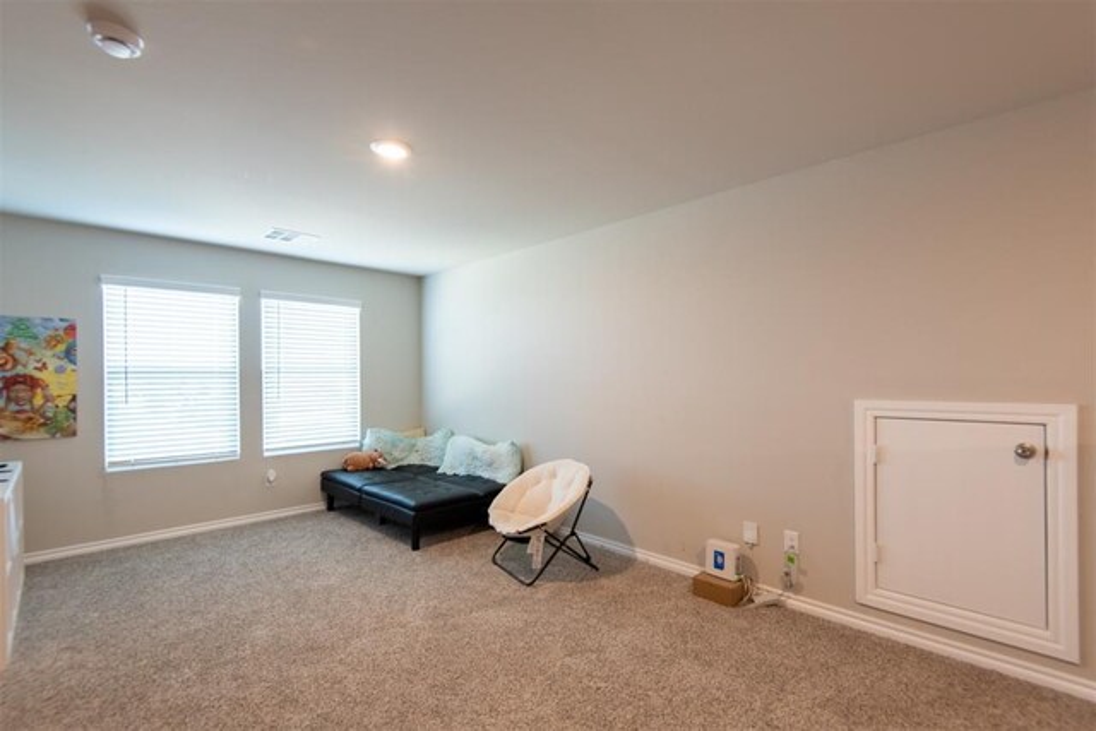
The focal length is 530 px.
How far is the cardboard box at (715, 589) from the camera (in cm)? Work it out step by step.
Edge pixels: (691, 584), (747, 595)
Physical size: about 32.4 cm
Apparent size = sqrt((747 - 691)^2 + (595 - 584)^2) = 57 px
Distance from the camera = focal length * physical size / apparent size = 530 * 32.4 / 57 = 301.3 cm
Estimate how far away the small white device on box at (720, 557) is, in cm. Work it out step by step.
Edge pixels: (722, 539), (722, 578)
Physical size: about 22.5 cm
Apparent size = 578 - 539 = 39 px
Distance from the camera = focal length * physical size / apparent size = 530 * 22.5 / 39 = 305.8 cm
